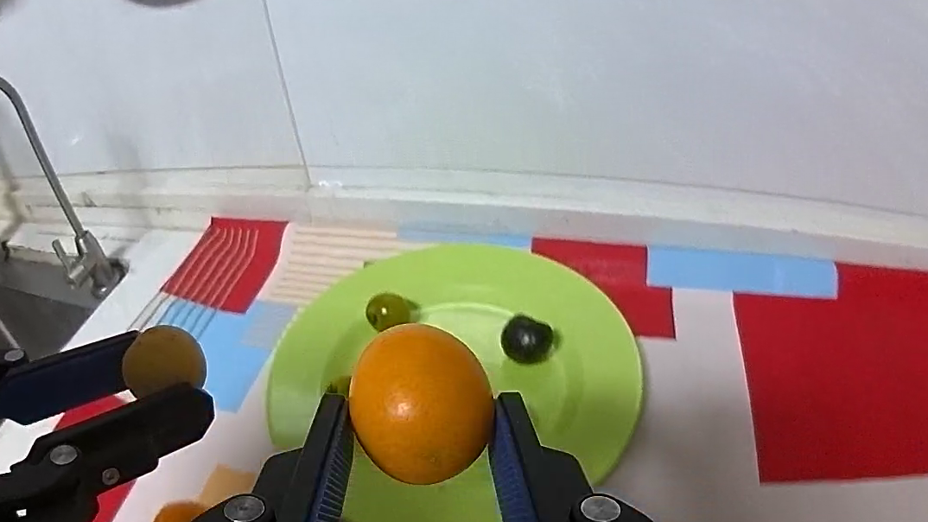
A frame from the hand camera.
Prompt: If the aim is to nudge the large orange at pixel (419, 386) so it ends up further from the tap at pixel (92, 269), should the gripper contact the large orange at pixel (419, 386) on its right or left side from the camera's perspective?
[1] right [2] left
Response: 2

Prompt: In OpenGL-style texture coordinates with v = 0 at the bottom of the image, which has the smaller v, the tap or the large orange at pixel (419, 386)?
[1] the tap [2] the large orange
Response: 2

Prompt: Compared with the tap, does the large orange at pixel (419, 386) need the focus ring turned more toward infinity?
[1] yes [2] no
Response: 2

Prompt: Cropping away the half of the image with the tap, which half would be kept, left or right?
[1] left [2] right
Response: 2

